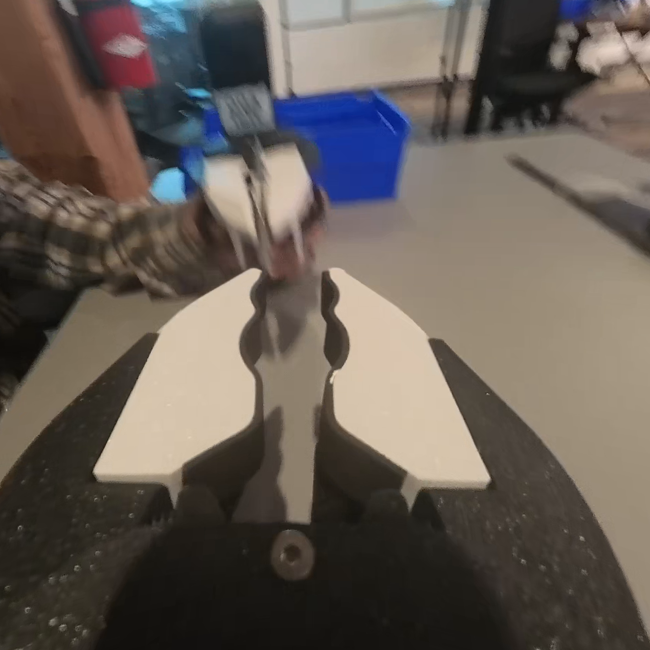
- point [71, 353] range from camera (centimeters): 31
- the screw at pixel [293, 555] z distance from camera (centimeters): 5
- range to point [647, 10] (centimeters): 192
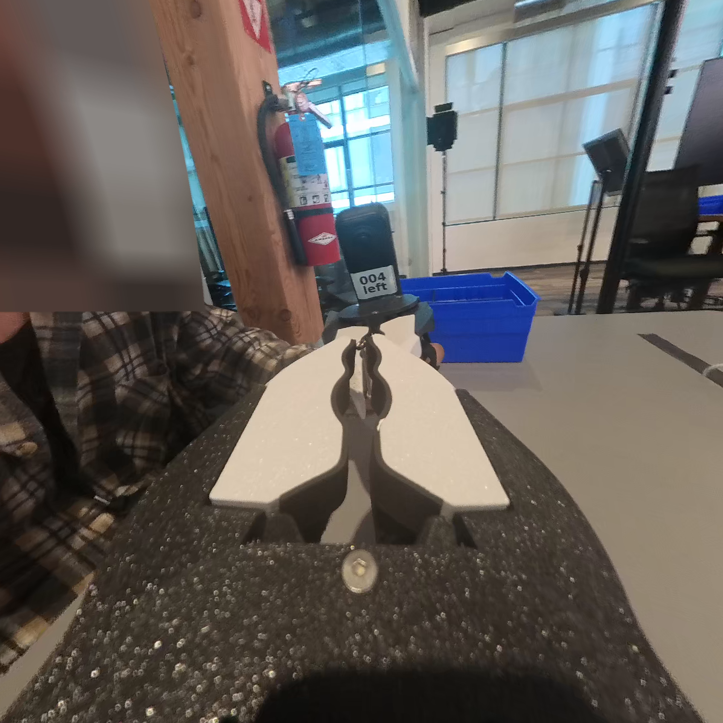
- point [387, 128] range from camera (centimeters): 413
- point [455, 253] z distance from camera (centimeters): 479
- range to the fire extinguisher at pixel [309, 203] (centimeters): 70
